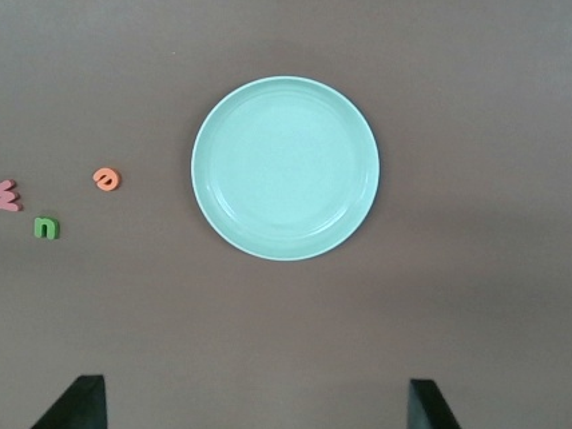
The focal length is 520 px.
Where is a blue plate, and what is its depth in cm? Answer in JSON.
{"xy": [285, 157], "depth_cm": 56.5}
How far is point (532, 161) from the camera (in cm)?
57.1
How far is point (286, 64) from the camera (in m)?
0.547
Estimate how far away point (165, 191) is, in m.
0.581
